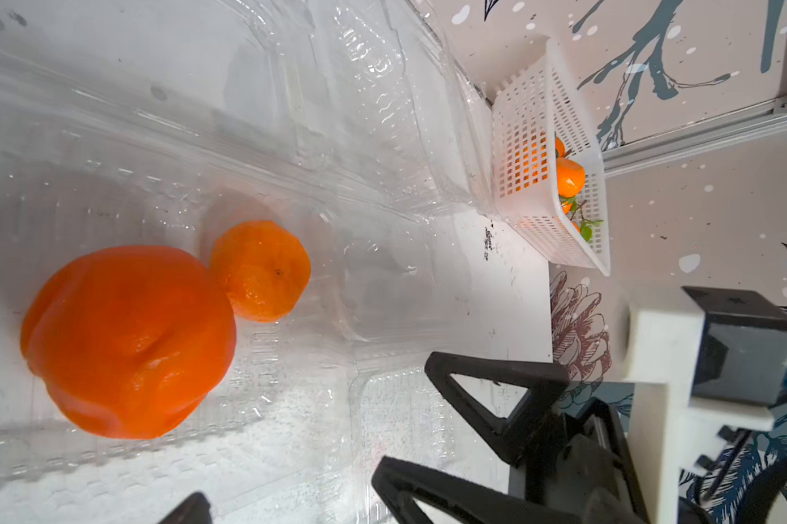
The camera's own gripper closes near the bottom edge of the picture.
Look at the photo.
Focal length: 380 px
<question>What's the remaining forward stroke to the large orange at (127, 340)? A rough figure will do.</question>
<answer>~0.06 m</answer>
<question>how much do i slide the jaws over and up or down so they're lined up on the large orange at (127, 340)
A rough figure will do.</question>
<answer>left by 0.10 m, up by 0.01 m</answer>
